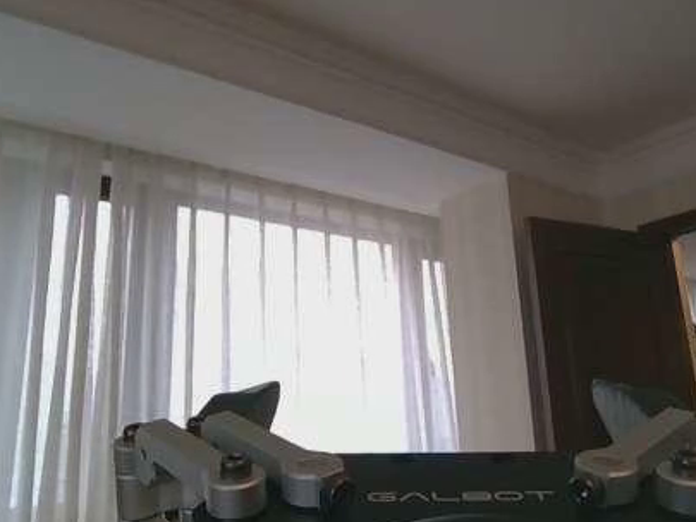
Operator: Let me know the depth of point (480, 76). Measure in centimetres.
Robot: 249.5 cm.
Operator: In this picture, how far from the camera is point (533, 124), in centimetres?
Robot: 288.0 cm.
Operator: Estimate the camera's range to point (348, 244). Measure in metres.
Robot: 3.352 m.
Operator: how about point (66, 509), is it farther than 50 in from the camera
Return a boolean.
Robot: True
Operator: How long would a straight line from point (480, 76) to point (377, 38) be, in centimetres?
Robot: 46.9 cm.
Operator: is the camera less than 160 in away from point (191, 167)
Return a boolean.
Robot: True
